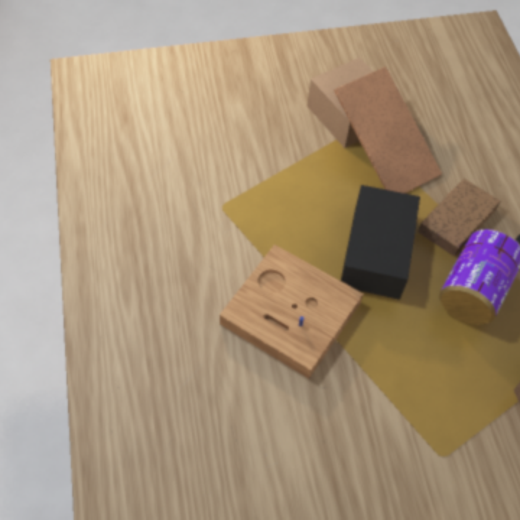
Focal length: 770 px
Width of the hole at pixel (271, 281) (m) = 0.037
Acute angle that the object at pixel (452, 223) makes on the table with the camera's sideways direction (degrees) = 49
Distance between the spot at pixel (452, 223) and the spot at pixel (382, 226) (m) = 0.114
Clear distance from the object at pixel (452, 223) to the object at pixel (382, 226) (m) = 0.009
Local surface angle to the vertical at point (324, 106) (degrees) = 1
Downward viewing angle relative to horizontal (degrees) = 57
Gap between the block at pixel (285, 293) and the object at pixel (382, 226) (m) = 0.006
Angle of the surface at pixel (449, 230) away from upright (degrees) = 89
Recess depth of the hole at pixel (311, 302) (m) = 0.007
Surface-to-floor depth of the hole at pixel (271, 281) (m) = 0.008
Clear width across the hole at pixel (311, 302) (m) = 0.016
